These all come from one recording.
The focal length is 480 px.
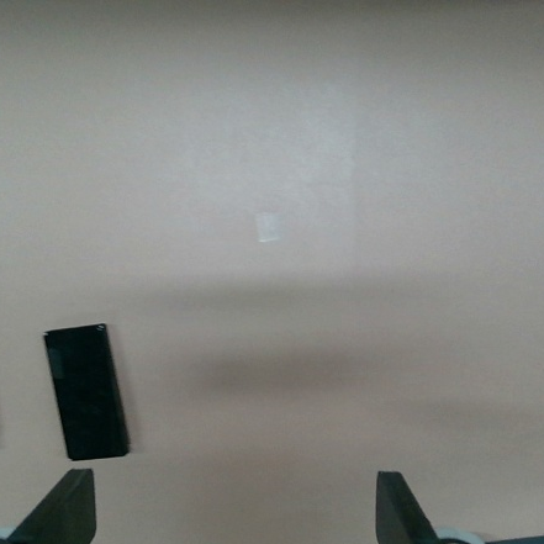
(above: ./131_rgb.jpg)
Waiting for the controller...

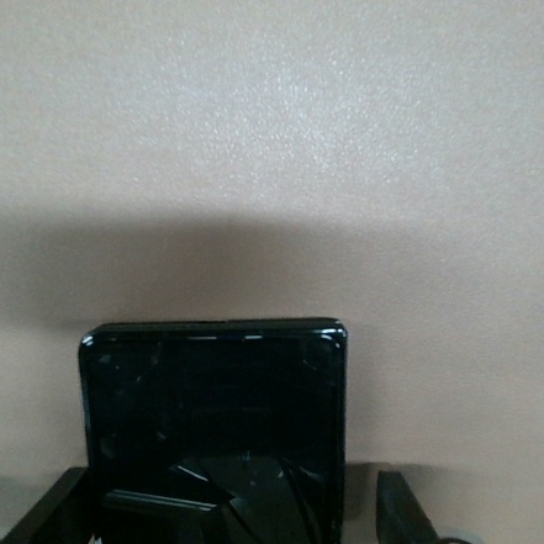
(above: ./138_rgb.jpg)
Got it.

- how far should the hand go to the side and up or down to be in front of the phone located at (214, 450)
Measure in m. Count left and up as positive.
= (0.003, 0.025)
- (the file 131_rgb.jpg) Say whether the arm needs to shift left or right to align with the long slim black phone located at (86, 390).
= left
